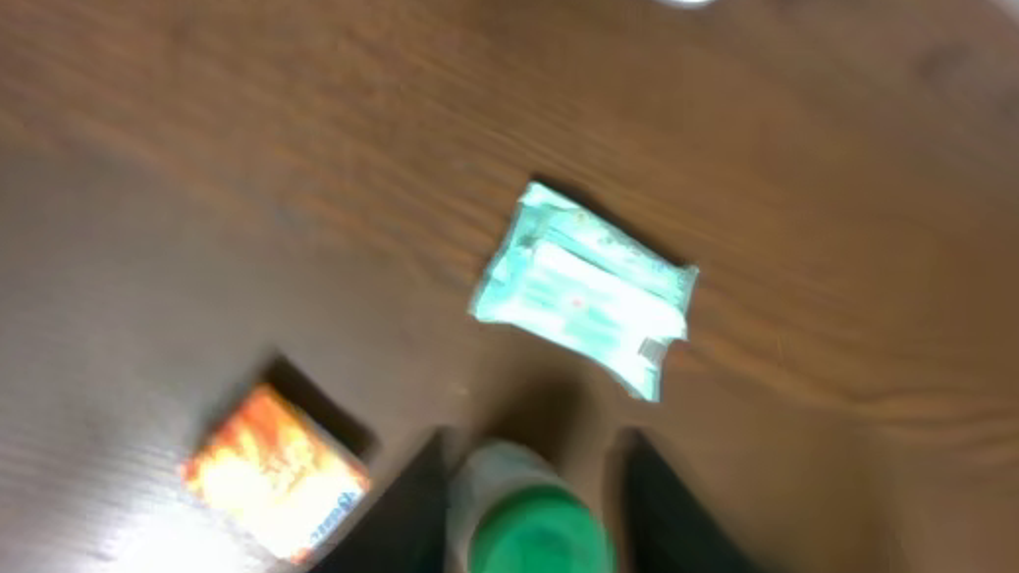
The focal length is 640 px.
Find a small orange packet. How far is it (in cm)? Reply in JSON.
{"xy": [271, 471], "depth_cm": 30.3}
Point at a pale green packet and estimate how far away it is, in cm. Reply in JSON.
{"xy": [580, 285], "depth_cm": 36.5}
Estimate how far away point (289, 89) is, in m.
0.318
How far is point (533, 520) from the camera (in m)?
0.287
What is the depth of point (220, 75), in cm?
30.8
